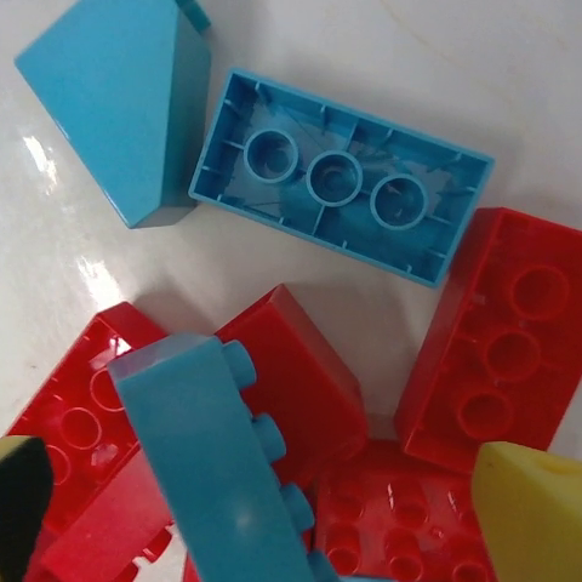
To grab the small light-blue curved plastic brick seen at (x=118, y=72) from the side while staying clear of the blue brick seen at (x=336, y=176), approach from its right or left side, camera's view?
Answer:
Left
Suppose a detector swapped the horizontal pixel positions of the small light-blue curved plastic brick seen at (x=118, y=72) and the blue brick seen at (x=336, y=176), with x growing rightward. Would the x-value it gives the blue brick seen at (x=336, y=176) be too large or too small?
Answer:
Too small
